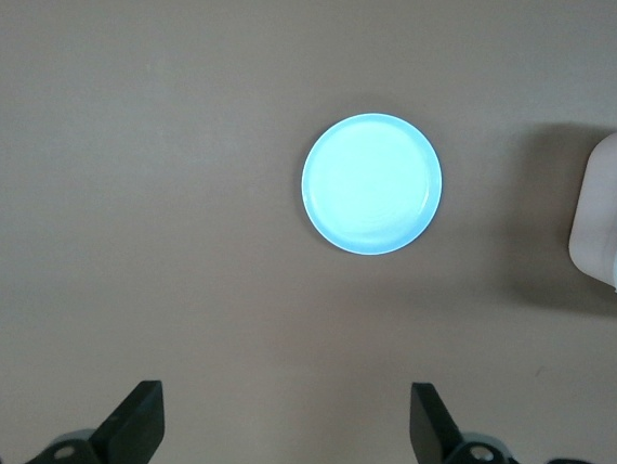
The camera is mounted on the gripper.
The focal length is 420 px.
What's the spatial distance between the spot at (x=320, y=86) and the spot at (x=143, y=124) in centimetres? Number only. 24.4
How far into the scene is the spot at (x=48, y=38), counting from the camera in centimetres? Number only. 55.8
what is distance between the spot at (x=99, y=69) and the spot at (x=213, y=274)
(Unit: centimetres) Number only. 31.2
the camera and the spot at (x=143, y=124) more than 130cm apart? No.
